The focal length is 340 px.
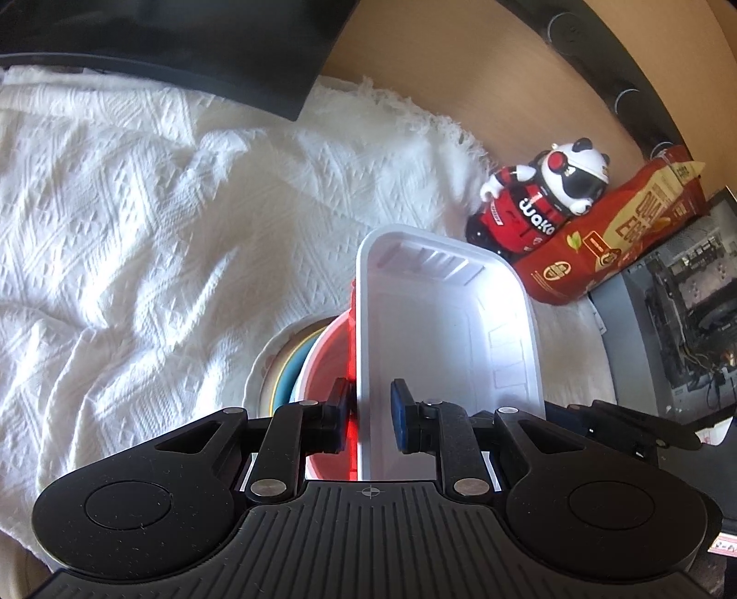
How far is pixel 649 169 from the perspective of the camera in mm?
294

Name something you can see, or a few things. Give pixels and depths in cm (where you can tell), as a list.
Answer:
- red bowl (330, 360): 17.2 cm
- monitor (184, 41): 21.9 cm
- pale plate (267, 368)

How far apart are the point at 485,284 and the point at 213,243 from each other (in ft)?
0.713

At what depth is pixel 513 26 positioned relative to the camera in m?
0.292

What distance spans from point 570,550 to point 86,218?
0.344 metres

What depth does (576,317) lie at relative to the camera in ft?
1.911

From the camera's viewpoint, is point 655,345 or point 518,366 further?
point 655,345

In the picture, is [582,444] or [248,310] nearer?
[582,444]

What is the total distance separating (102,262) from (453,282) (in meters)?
0.269

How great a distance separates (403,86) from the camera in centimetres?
38.9

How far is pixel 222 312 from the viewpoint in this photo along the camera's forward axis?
0.872 ft

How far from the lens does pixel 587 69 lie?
0.304 metres

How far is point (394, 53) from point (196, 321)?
1.249 ft

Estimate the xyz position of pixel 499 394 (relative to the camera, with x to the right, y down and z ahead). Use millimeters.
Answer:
(77, 54, 193)

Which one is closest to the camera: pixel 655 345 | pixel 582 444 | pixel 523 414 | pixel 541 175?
pixel 582 444

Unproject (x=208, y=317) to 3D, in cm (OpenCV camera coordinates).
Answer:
(-13.0, 1.0, 25.5)

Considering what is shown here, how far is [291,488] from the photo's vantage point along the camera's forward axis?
6.0 cm

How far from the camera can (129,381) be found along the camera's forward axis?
210 mm
